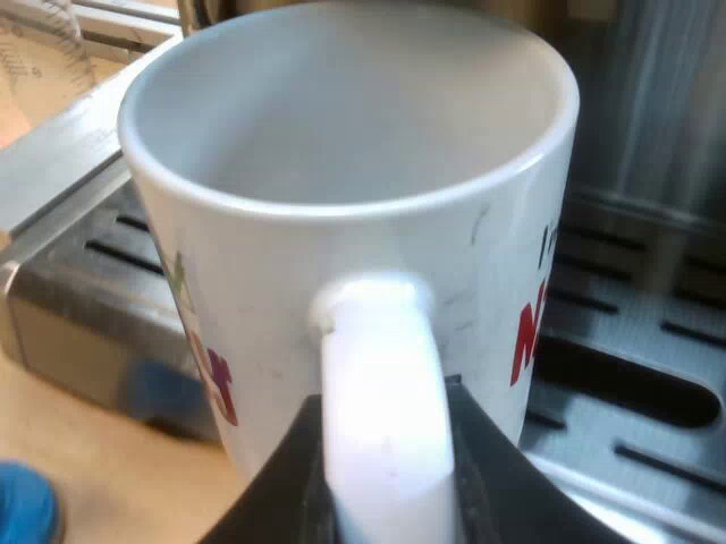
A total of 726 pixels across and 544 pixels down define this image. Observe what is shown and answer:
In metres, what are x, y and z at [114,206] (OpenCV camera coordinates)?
(-0.098, -0.029, 0.263)

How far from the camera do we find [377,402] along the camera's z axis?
0.089m

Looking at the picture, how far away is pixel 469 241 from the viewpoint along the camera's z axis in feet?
0.369

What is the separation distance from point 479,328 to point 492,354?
1.1cm

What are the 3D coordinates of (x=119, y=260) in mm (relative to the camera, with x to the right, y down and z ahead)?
(-88, -8, 242)

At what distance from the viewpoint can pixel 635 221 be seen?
9.40 inches

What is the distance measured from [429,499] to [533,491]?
1.4cm

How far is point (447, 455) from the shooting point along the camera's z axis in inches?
3.36

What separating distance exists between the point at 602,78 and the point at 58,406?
22.8cm

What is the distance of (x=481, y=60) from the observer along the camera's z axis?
0.156 meters

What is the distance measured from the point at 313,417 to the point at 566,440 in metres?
0.111

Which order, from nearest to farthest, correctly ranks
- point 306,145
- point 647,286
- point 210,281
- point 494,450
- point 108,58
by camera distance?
point 494,450 → point 210,281 → point 306,145 → point 647,286 → point 108,58

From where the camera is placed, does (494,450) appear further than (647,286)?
No

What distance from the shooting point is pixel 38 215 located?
0.274 metres

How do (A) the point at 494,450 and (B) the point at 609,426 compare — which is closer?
(A) the point at 494,450

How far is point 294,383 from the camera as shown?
0.125 m

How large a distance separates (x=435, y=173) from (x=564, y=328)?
68 millimetres

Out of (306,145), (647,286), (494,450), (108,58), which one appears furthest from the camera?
(108,58)

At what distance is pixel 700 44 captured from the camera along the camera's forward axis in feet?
0.645

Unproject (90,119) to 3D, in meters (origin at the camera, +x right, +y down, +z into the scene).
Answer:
(-0.128, -0.075, 0.317)

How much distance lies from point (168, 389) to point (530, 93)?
0.485 feet

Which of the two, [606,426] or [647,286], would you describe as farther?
[647,286]

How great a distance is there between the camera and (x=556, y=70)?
135 millimetres
